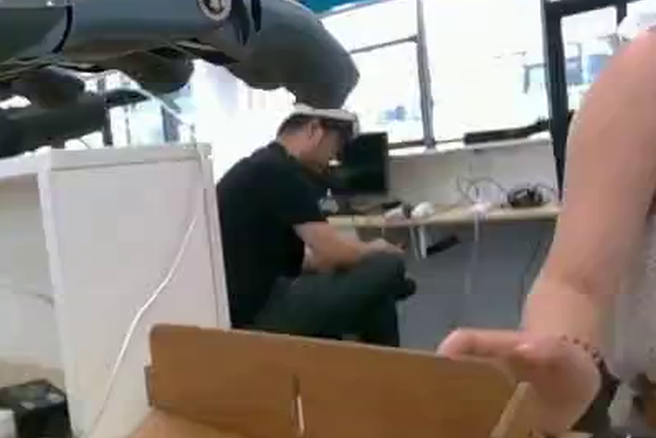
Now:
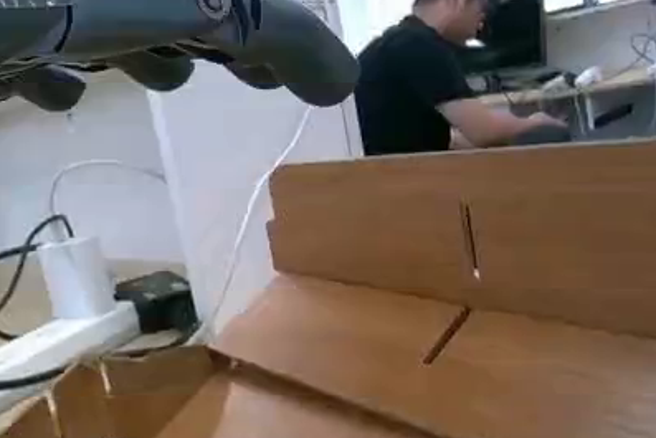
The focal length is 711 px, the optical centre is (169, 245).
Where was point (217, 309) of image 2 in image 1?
[93, 429]
